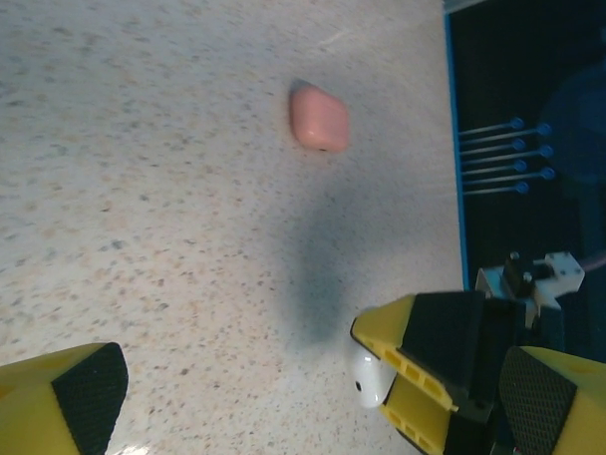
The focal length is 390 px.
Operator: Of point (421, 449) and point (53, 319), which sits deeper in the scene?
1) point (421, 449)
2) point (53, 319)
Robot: 1
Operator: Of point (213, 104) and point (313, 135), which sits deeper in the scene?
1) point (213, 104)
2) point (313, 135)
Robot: 2
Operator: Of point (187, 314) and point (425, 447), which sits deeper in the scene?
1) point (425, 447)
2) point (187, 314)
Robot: 1
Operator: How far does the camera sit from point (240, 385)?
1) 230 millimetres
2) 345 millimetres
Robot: 1
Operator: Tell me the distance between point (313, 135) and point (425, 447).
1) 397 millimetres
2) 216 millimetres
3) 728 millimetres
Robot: 2
